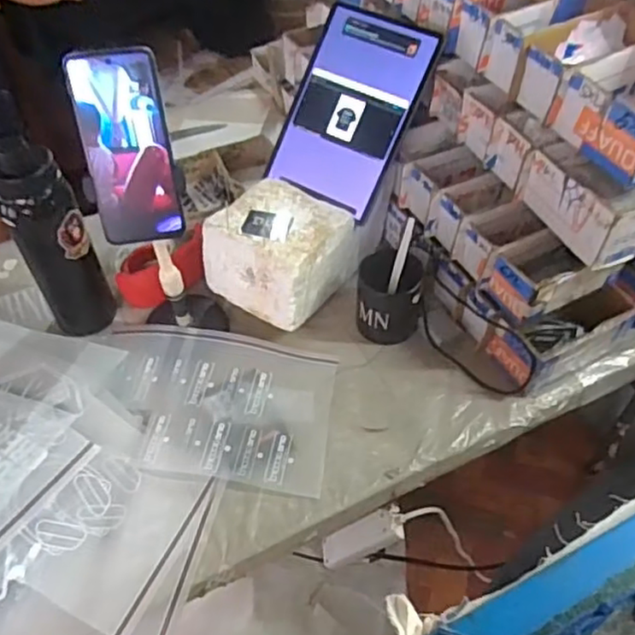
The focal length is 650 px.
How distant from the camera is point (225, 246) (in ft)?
2.66

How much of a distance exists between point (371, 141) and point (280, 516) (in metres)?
0.48

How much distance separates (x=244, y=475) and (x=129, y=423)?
0.500 feet

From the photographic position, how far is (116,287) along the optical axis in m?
0.90

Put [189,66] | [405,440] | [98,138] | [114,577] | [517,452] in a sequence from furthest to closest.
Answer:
1. [517,452]
2. [189,66]
3. [405,440]
4. [114,577]
5. [98,138]

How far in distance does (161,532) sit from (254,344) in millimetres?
261

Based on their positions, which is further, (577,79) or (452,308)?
(452,308)

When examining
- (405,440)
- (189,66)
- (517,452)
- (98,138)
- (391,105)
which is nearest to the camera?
(98,138)

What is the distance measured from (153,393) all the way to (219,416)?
0.09 m

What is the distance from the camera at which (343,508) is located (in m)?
0.70

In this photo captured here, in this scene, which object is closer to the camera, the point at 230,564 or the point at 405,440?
the point at 230,564

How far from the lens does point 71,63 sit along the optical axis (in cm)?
56.9

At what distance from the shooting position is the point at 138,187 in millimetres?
620

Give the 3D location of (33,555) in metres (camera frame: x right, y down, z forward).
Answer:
(-0.279, 0.234, 0.642)

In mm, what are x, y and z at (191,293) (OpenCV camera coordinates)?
(-168, -32, 880)

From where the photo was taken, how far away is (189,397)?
78.9 cm

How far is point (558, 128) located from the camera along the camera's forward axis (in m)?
0.72

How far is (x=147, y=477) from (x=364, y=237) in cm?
42.1

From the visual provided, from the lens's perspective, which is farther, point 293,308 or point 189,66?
point 189,66

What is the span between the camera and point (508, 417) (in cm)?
77.6

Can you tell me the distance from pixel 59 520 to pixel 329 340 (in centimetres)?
38.4

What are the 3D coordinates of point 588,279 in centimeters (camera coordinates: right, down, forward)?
(31.3, -4.3, 74.3)

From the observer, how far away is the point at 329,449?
2.469ft
